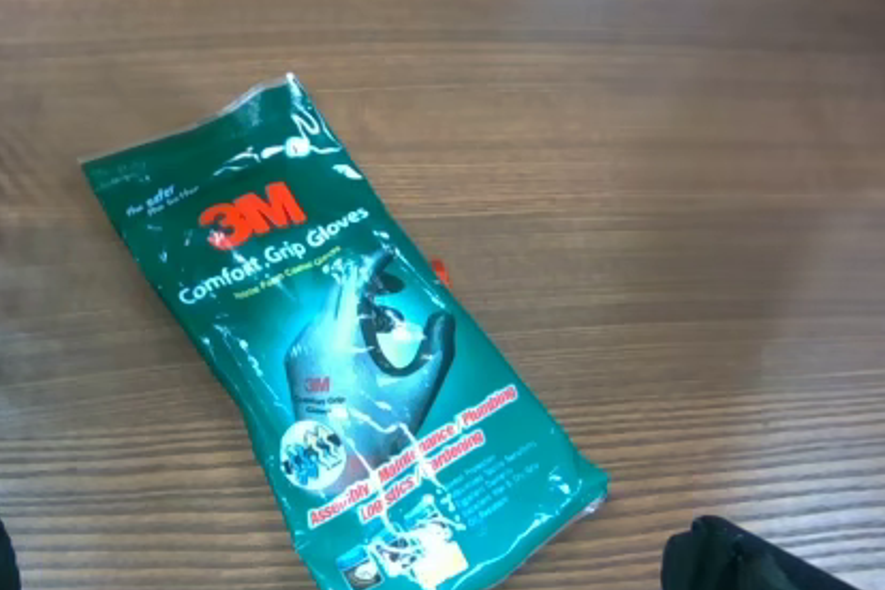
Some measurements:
Is the package @ column 428, row 475 further left than the gripper is? Return a boolean.
Answer:
False
Find the distance between the package @ column 428, row 475 and the camera. No need to be exact. Don't use digits.
Answer:
Three hundred fourteen millimetres
